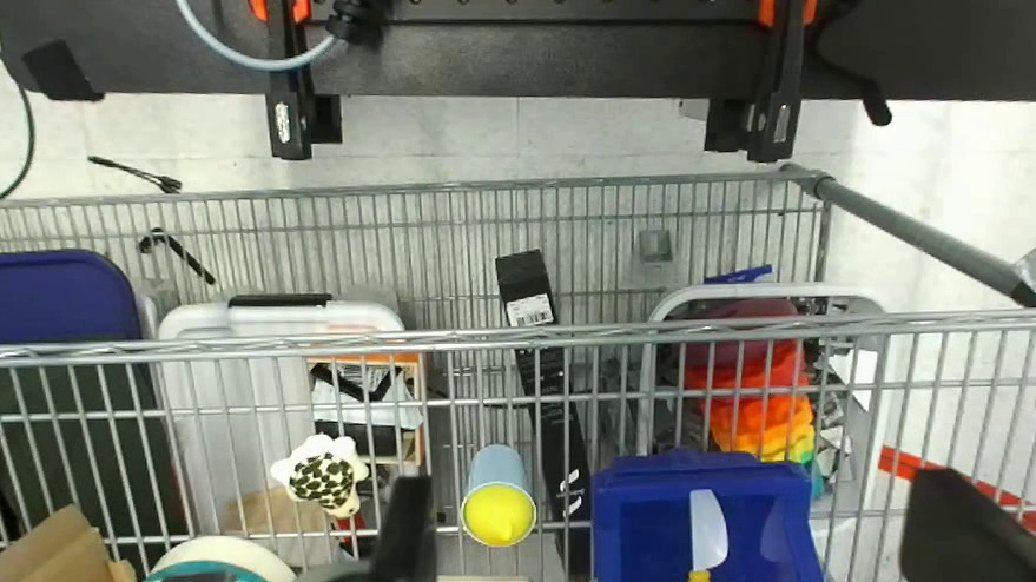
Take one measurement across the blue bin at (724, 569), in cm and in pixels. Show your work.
Real span ≈ 13.8 cm
Edge pixels: (597, 578), (818, 564)
Apparent span = √((818 − 597)² + (578 − 564)²) = 221 px
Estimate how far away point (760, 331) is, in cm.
59.4
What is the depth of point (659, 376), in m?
1.104
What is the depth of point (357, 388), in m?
0.995
